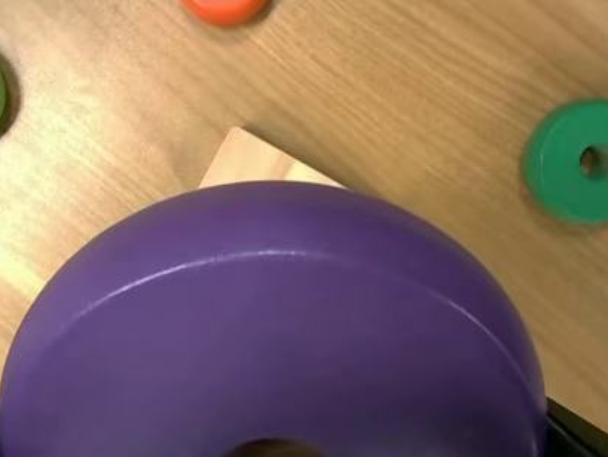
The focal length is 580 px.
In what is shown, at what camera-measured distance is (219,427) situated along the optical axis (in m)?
0.072

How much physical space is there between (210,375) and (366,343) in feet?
0.062

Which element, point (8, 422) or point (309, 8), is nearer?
point (8, 422)

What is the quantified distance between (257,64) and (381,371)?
22.6cm

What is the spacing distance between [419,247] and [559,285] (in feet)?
0.835

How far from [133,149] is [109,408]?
8.70 inches

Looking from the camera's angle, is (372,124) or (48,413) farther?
(372,124)

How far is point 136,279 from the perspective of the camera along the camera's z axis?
0.064 m

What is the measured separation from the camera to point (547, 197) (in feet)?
0.892

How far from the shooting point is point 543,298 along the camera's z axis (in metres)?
0.297

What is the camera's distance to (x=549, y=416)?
0.270ft

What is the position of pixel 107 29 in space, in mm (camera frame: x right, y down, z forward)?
(-93, -94, 266)

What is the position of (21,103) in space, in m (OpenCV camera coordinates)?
(-0.136, -0.060, 0.268)

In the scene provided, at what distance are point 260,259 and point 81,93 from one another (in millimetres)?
240

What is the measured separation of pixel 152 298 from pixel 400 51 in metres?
0.239

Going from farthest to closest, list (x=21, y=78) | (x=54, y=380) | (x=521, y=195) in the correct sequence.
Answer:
(x=521, y=195) > (x=21, y=78) > (x=54, y=380)

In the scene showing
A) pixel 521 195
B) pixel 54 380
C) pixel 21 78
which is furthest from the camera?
pixel 521 195

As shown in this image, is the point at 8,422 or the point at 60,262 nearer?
the point at 8,422

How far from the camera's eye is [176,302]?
2.54 inches

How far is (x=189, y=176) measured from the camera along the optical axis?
278mm

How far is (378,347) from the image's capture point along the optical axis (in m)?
0.069

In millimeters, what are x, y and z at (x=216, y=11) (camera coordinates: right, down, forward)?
(-39, -96, 251)

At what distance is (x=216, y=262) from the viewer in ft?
0.207
